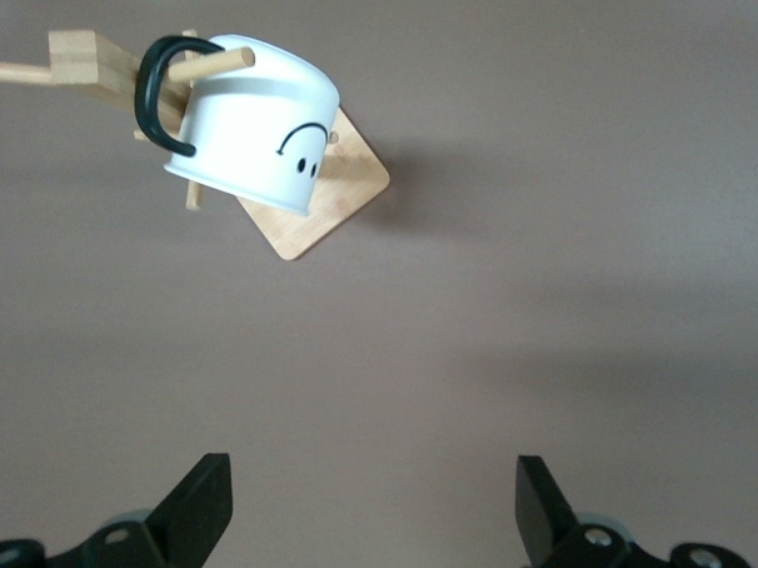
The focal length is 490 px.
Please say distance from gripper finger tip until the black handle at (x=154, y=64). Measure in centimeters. 23.3 cm
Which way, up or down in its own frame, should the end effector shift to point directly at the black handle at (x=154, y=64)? up
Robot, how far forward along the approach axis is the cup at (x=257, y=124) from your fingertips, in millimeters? 124 mm
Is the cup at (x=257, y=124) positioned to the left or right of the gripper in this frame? left
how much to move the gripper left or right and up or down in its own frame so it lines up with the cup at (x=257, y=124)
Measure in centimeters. 7.4 cm to the left; 15.1 cm up
